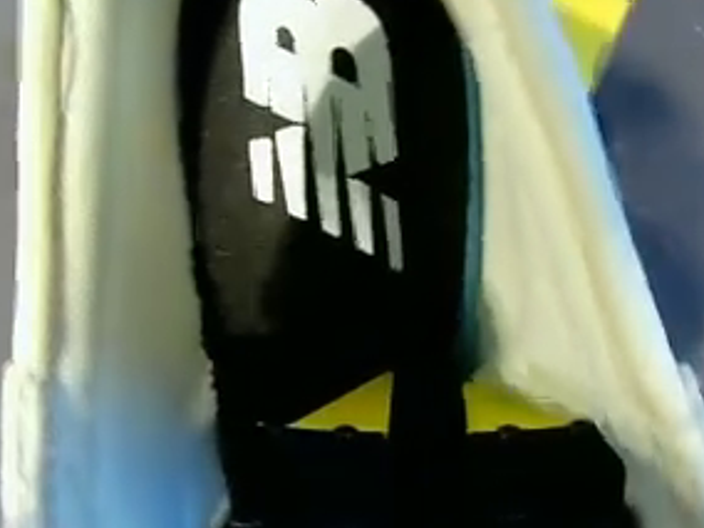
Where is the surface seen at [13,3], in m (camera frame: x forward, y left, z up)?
(0.159, 0.141, 0.093)

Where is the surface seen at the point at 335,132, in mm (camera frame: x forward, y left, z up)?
(98, 3, 25)

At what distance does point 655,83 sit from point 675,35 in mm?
16

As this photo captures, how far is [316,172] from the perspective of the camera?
0.325 feet

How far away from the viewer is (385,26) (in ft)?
0.304

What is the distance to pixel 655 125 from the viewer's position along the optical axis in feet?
0.390

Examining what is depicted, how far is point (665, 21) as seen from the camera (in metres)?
0.113

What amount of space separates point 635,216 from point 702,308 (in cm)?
3.5

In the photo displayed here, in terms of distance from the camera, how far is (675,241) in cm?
12.2

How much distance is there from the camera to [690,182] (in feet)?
0.390

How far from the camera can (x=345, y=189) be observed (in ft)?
0.327

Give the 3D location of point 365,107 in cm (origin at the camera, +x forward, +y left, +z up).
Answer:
(9.6, -0.2, 2.9)

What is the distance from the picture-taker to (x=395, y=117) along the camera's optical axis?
0.096 m

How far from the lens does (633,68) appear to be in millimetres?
118

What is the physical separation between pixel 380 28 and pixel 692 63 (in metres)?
0.091
